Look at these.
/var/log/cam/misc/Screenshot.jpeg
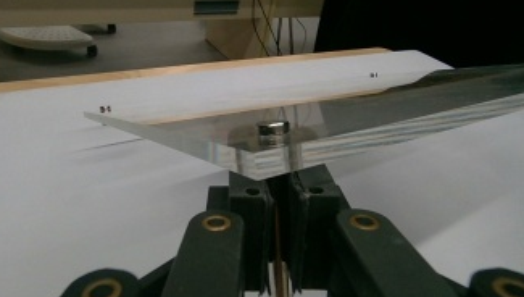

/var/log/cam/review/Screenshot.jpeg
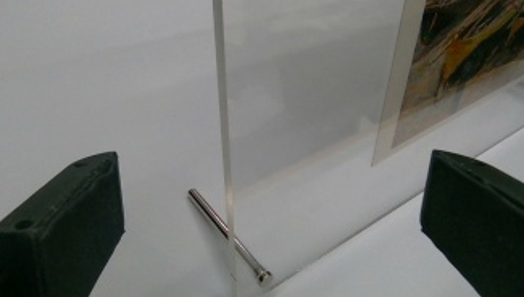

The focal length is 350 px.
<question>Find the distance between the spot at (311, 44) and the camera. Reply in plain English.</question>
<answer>Roughly 11.0 cm.</answer>
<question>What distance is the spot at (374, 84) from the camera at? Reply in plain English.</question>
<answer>Looks like 14.3 cm.</answer>
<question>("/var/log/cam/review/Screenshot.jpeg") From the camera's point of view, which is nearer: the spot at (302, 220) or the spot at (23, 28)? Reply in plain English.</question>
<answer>Going with the spot at (302, 220).</answer>
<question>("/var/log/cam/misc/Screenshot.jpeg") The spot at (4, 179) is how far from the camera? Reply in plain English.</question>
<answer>23.5 cm, roughly.</answer>
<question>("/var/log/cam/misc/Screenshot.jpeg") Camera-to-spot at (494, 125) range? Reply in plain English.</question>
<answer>The spot at (494, 125) sits about 45.4 cm away.</answer>
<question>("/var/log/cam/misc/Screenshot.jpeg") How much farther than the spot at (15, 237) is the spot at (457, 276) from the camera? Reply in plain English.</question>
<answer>Around 4.6 cm, I think.</answer>
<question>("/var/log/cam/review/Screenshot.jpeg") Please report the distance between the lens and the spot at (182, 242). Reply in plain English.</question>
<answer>18.0 cm or so.</answer>
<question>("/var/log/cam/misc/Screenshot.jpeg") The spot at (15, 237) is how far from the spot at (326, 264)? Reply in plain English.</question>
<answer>That's roughly 20.6 cm.</answer>
